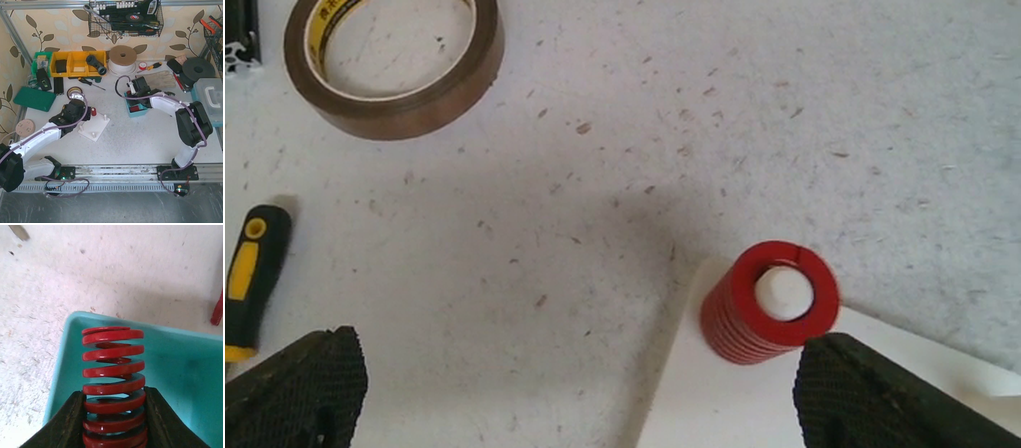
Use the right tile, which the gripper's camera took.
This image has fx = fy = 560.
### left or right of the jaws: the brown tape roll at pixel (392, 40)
left

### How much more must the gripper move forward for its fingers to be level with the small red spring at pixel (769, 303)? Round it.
about 5 cm

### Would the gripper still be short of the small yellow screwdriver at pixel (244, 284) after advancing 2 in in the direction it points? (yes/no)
yes

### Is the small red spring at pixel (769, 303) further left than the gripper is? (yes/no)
no

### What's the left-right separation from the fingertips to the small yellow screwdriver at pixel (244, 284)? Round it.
13 cm to the left

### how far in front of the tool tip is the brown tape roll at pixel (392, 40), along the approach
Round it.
about 20 cm

